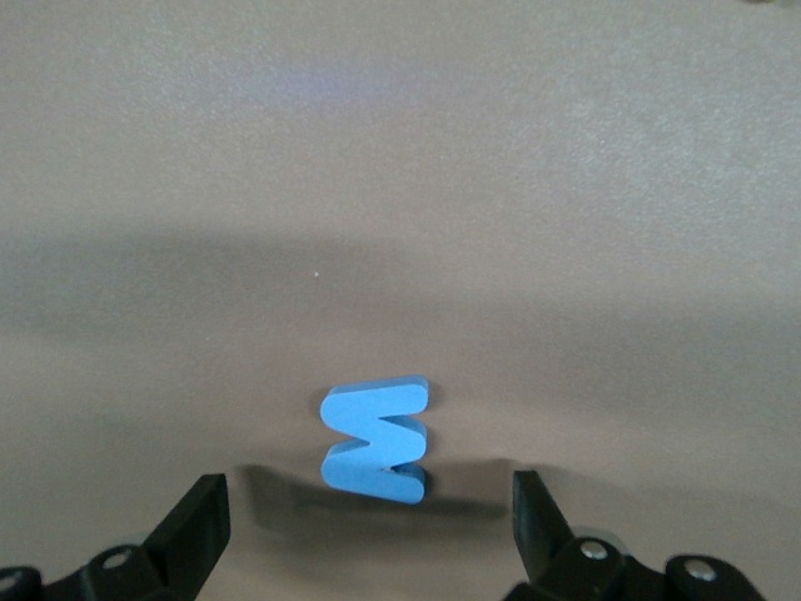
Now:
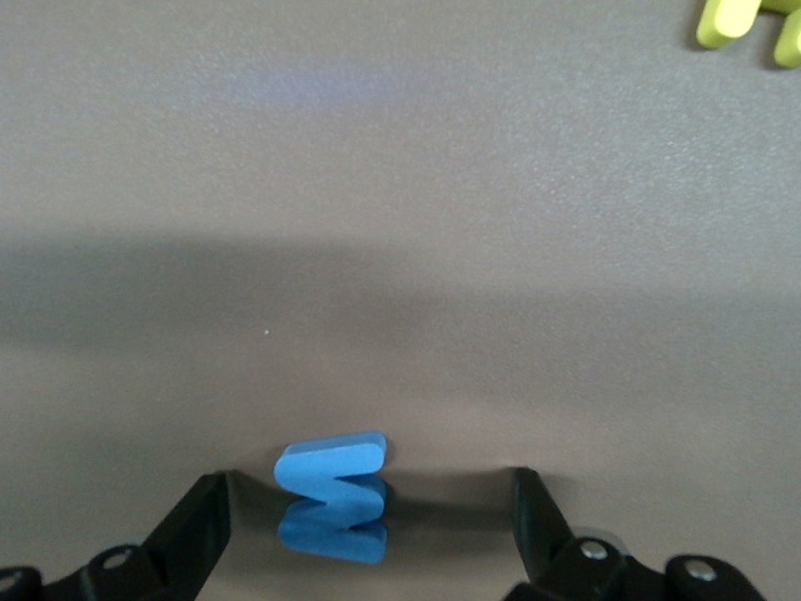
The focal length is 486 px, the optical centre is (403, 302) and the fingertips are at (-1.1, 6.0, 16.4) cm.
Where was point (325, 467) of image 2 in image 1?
[370, 406]
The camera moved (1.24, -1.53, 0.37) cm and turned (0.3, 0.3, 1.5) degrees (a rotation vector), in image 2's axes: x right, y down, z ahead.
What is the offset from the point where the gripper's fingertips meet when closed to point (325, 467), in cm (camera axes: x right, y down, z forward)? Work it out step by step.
Same point in image 1: (370, 406)
Lens distortion: small
Corrected for the turn = (370, 406) rotated by (-0.3, -0.3, -1.5) degrees = (370, 410)
Shift in y = 410 − 467 = -57 px
Pixels from centre = 410 − 302 = 108 px
Depth = (focal length × move down − pixels from centre × move ahead) / shift = (486 × (-1.53) − 108 × 0.37) / (-57) = (-743.58 − 39.96) / (-57) = -783.54 / (-57) = 13.7 cm
Right of the camera = (x − centre x) × depth / focal length = (325 − 403) × 13.7 / 486 = -2.2 cm
Down from the camera = (y − centre y) × depth / focal length = (467 − 302) × 13.7 / 486 = 4.7 cm
From the fingertips = (right, down, depth) − fingertips = (-2.2, 4.7, 13.7) − (-1.1, 6.0, 16.4) = (-1.1, -1.3, -2.7) cm
Between the fingers? maybe
